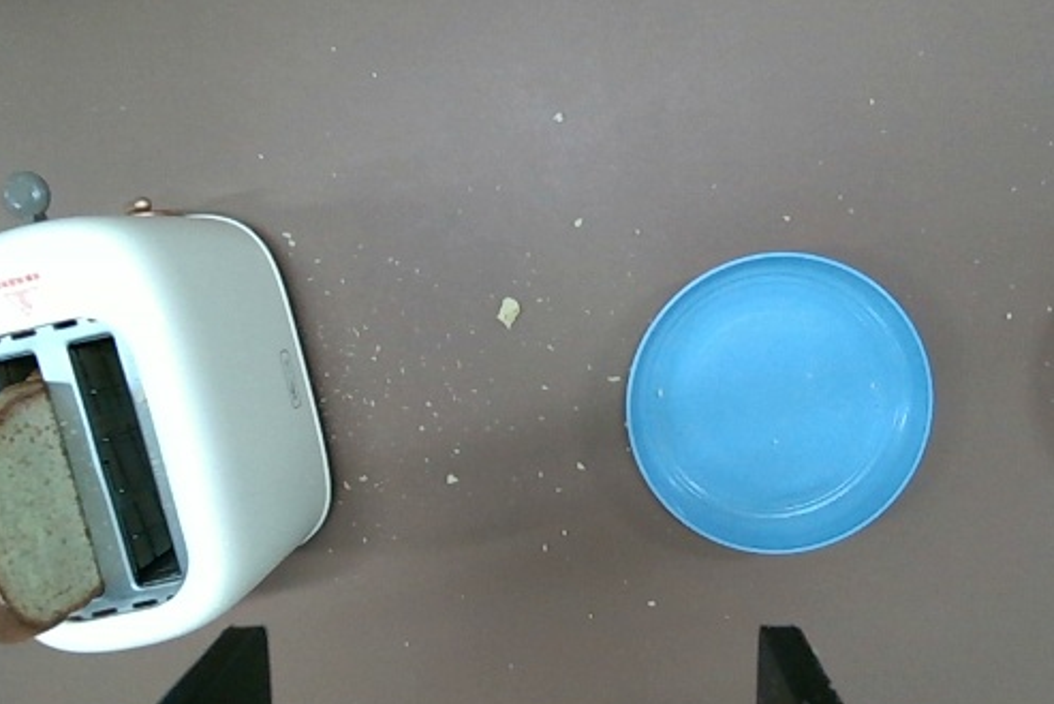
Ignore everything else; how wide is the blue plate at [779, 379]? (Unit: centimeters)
19.7 centimeters.

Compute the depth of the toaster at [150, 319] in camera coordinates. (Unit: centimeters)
40.4 centimeters.

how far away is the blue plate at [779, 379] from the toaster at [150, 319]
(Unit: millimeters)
377 millimeters.

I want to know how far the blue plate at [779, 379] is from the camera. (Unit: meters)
0.552 meters.

